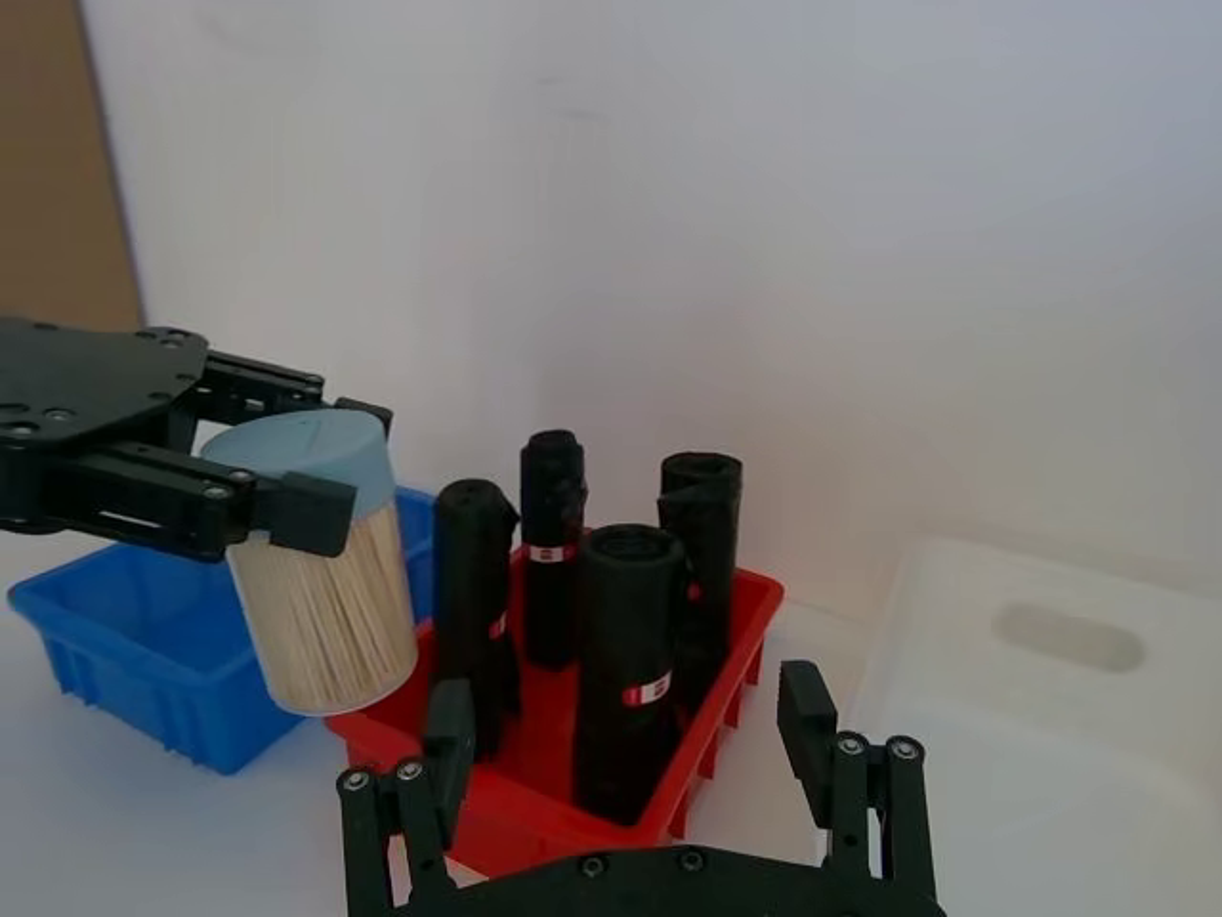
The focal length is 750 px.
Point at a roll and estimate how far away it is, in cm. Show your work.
Pixel: (634, 574)
Edges: (580, 673), (672, 676)
Size in the image = sqrt((672 - 580)^2 + (676 - 673)^2) = 92 px
True size ≈ 4.4 cm
Distance = focal length * true size / size in the image = 750 * 4.4 / 92 = 35.9 cm
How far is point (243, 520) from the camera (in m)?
0.179
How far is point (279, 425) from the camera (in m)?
0.215
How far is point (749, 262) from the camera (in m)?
0.525
